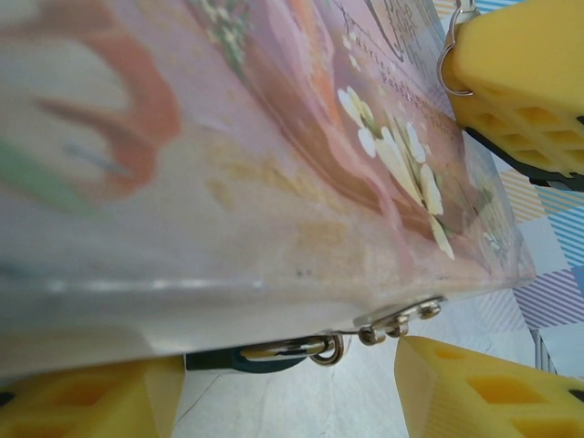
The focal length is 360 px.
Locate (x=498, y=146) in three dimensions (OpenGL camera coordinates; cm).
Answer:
(7.9, 2.7, -13.2)

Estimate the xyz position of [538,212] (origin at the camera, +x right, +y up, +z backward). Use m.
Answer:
(0.396, 0.013, -0.557)

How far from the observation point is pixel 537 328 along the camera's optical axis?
1.936ft

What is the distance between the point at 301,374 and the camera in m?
0.148

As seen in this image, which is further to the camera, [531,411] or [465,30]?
[465,30]

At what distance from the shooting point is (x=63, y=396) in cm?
6.6

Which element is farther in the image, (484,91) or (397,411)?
(397,411)

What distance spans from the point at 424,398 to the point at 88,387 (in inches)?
2.72

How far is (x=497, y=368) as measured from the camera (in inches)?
2.81

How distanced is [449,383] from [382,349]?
0.144 meters

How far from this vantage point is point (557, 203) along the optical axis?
0.542 meters

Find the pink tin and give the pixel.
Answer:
(228, 182)

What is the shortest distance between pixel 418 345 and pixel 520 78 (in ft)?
0.242

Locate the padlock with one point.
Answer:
[224, 361]

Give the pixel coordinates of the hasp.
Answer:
(401, 319)

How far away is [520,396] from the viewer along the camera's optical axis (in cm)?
6.7

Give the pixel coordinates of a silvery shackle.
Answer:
[292,348]

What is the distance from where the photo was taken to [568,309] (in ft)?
1.842

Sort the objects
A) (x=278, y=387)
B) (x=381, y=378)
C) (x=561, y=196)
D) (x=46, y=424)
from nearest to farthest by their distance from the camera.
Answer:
1. (x=46, y=424)
2. (x=278, y=387)
3. (x=381, y=378)
4. (x=561, y=196)

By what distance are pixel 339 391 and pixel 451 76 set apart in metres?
0.136

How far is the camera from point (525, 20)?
0.303 ft
